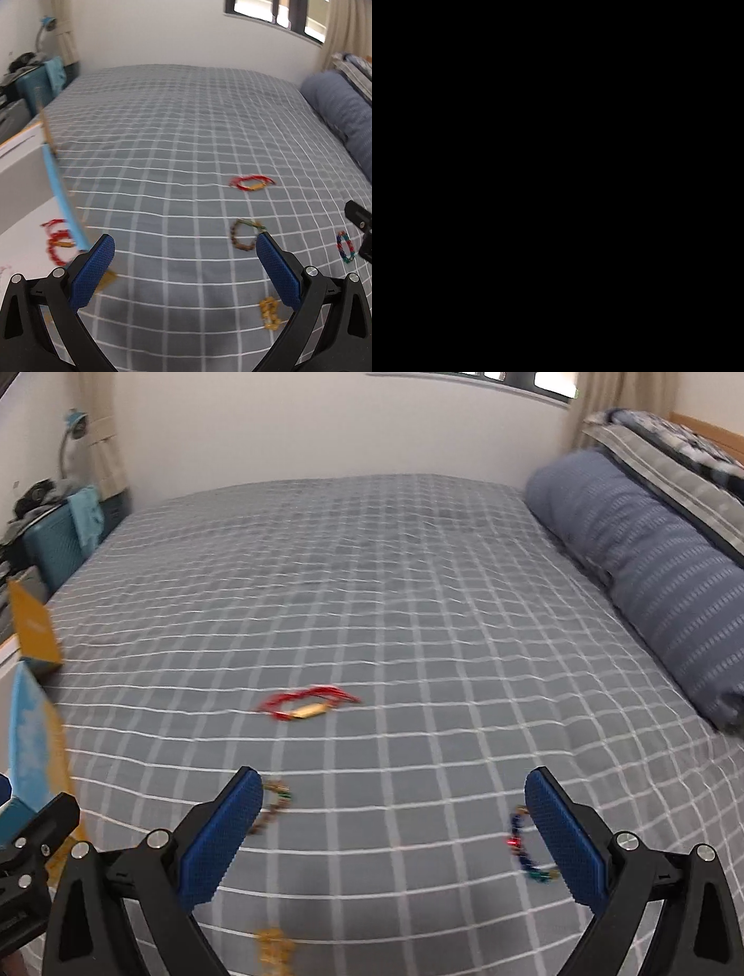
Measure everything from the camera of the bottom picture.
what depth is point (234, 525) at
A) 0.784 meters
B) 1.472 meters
A) 0.784 meters
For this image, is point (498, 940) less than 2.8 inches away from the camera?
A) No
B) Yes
A) No
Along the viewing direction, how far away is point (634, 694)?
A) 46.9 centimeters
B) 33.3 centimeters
B) 33.3 centimeters
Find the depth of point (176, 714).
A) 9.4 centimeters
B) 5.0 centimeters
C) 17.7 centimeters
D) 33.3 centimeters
D) 33.3 centimeters
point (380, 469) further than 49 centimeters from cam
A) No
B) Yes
B) Yes
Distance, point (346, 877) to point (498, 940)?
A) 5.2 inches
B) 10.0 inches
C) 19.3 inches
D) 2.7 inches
A) 5.2 inches
